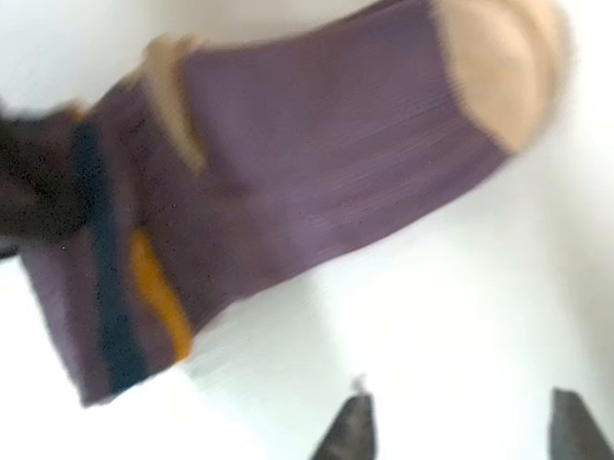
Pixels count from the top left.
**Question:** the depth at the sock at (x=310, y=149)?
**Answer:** Maybe 227 mm.

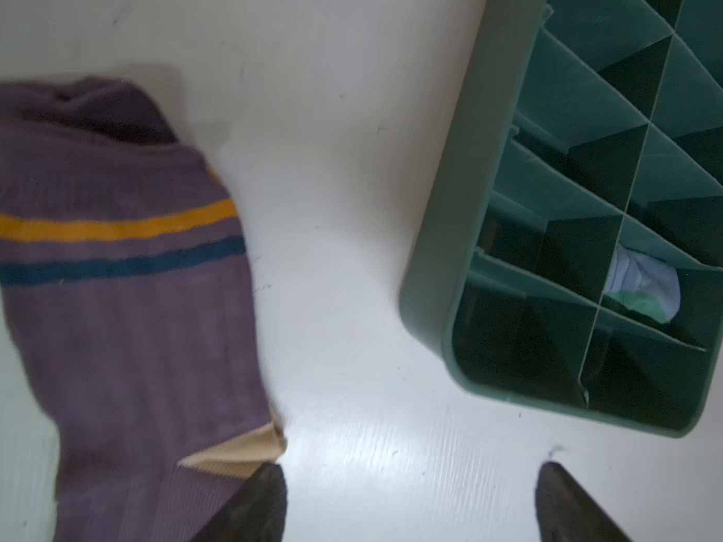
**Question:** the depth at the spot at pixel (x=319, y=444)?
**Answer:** Maybe 229 mm.

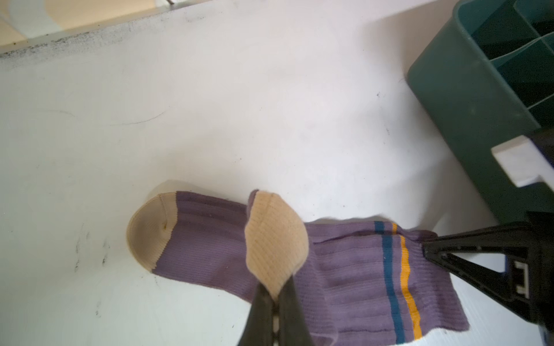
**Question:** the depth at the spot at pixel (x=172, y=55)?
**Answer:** Maybe 256 mm.

